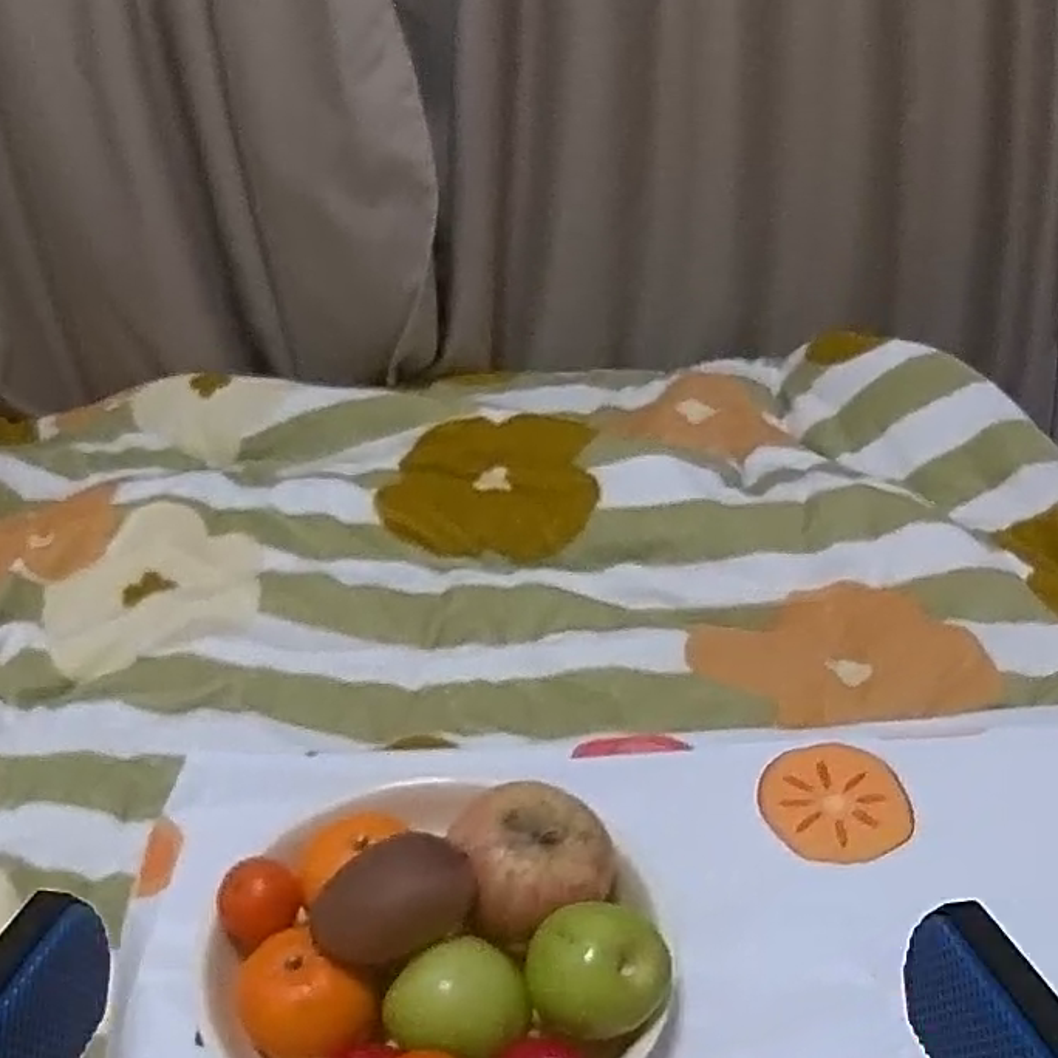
how long the kiwi in real life
[A] 6.8 centimetres
[B] 3.7 centimetres
A
For a two-finger grasp, how wide is the kiwi?
[A] 7.0 centimetres
[B] 4.3 centimetres
B
Tell me the distance between the camera and the kiwi.
[A] 7.7 centimetres
[B] 34.2 centimetres
[C] 12.7 centimetres
[D] 20.8 centimetres
B
